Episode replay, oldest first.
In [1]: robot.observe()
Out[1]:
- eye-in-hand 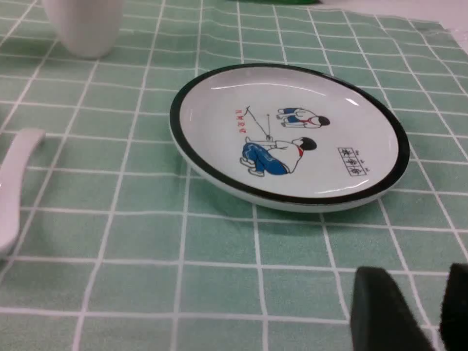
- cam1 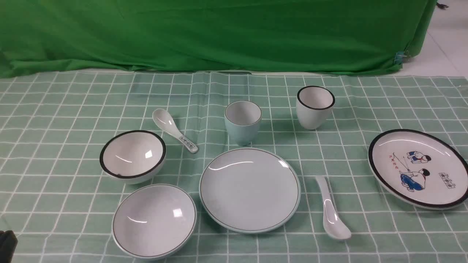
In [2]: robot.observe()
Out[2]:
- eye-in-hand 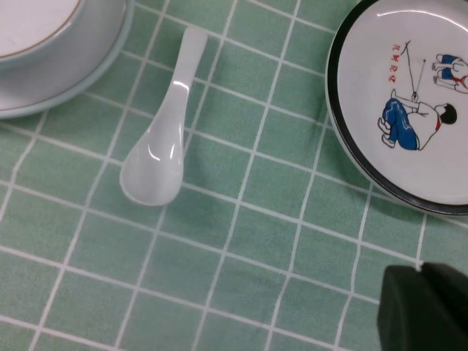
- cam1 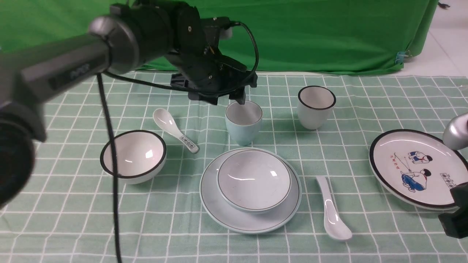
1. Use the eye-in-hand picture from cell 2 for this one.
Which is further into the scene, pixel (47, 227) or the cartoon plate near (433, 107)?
cartoon plate near (433, 107)
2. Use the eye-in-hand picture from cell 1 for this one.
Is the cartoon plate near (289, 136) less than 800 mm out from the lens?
yes
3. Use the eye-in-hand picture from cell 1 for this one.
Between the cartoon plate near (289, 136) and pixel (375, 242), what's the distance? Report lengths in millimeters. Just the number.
121
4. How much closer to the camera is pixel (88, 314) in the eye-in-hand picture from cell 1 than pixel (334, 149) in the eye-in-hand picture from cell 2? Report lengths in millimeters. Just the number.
101
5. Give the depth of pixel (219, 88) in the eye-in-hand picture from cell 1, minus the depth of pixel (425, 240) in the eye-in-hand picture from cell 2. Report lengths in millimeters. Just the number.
70
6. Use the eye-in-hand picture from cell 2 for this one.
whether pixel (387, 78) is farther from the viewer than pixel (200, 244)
yes
